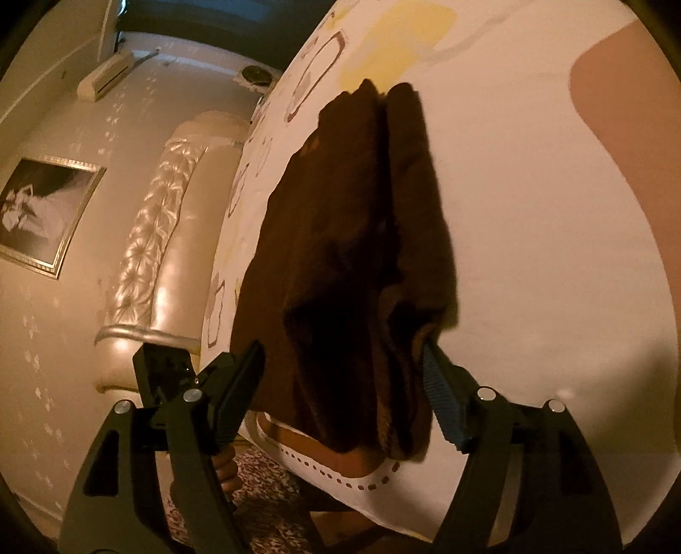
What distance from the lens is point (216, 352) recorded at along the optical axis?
0.64 metres

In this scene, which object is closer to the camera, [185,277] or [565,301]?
[565,301]

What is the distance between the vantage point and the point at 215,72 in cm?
188.6

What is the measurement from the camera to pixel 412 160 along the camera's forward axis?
5.09 inches

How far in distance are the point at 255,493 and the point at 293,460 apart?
27.6cm

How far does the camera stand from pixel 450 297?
0.10 meters

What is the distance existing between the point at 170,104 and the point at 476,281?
8.350 ft

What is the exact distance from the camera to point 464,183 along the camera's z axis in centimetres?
10.6

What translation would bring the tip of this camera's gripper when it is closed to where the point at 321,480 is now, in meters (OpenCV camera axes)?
(-0.014, 0.106, 0.013)

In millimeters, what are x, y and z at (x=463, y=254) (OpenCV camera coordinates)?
(51, -9, 101)

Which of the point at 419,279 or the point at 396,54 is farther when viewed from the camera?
the point at 396,54

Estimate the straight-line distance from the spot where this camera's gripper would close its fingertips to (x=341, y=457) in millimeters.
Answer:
74

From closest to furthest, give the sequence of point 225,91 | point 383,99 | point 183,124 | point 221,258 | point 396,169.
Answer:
point 396,169 → point 383,99 → point 221,258 → point 183,124 → point 225,91

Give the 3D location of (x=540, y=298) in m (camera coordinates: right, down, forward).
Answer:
(0.066, 0.008, 0.069)

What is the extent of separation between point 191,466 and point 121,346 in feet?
3.94

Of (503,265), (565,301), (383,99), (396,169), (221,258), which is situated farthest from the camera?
(221,258)

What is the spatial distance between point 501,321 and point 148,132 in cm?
228.4

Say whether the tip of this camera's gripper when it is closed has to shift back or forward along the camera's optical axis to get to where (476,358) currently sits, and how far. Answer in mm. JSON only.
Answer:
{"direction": "back", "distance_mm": 44}

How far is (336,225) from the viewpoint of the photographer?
0.426 ft

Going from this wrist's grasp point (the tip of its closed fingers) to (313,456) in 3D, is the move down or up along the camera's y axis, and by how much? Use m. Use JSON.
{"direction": "down", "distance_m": 0.094}

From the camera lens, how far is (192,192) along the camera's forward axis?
3.983 ft

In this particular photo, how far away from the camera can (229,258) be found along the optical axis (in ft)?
2.44

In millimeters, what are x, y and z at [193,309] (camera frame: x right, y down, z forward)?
(-635, 146, 1004)

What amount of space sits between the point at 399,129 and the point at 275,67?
2929 mm

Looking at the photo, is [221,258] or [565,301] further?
[221,258]

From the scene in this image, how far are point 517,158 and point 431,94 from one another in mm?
87

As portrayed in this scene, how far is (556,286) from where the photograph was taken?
0.06 meters
